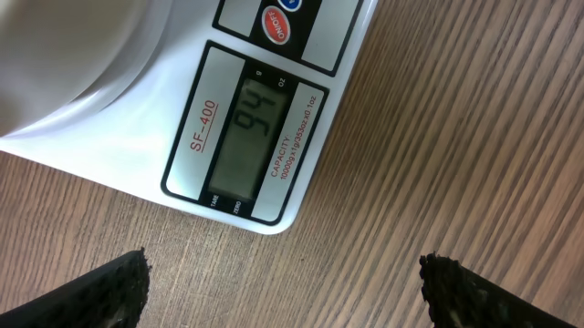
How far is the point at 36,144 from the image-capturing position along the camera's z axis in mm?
121

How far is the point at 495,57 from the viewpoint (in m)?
0.148

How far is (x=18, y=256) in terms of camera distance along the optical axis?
152 millimetres

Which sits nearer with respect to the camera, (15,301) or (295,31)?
(295,31)

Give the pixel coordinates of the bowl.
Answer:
(74,55)

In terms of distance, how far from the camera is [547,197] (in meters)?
0.160

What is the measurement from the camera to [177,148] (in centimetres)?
12.6

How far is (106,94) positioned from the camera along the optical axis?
115mm

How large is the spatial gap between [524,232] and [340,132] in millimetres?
118

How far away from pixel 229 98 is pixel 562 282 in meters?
0.209

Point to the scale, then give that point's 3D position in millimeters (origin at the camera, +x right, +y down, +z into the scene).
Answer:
(243, 137), at (-22, -12, 129)

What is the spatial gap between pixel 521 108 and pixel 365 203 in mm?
95

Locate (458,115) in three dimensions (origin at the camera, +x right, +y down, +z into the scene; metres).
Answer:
(0.085, -0.026, 0.152)

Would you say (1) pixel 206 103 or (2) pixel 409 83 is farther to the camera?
(2) pixel 409 83

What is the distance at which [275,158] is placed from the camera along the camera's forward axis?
0.437ft

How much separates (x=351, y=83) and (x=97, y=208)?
0.144m

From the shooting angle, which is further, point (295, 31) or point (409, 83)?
point (409, 83)

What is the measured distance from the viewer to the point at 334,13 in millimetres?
126

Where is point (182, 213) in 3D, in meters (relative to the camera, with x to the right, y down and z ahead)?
(-0.057, 0.025, 0.153)
